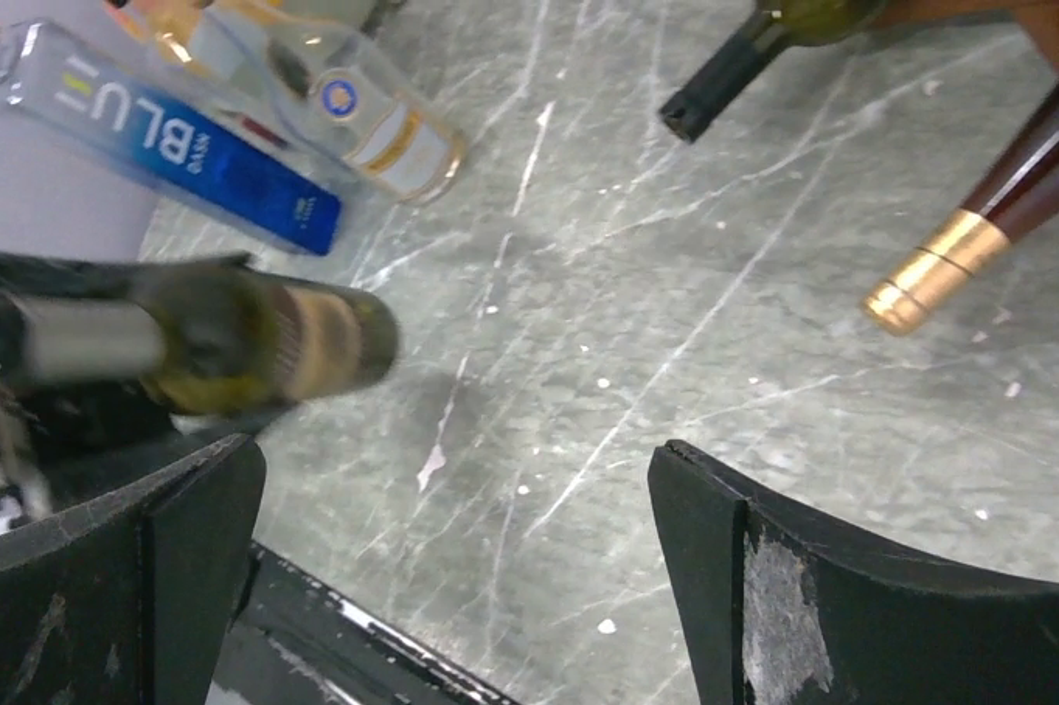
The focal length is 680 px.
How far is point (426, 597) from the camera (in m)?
0.502
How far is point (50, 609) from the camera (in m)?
0.077
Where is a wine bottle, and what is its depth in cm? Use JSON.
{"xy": [233, 337], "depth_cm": 30.3}
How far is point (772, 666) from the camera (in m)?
0.088
